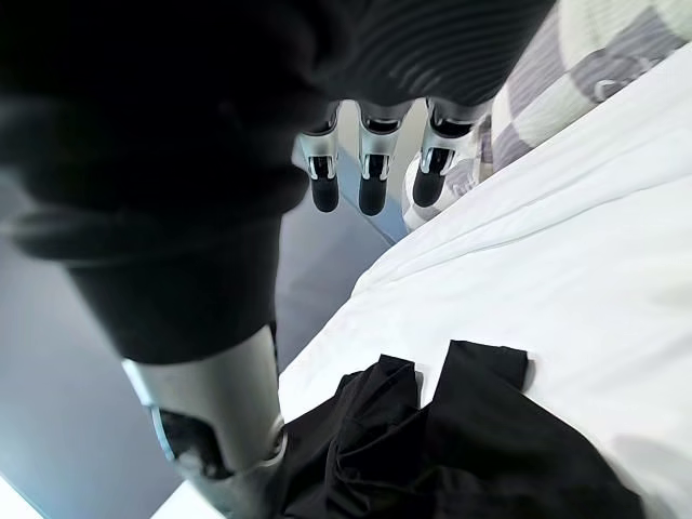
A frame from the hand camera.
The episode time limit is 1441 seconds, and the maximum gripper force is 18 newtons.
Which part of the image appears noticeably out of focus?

The closest gripper parts on the left

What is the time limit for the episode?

The time limit for the episode is 1441 seconds.

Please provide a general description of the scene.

A robotic hand with black and silver fingers extends over a white cloth-covered surface that resembles a bed. A crumpled black cloth item lies on the surface, and checked grey and off-white fabric is visible at the upper right. A smooth grey area is visible on the left.

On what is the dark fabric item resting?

The dark fabric item is resting on a white cloth-covered surface.

Distance of the point at 634,30 relative to the point located at 604,49 in cm?

4.3 cm

dist the point at 530,500 to the black garment located at 453,442 in cm?

4.8 cm

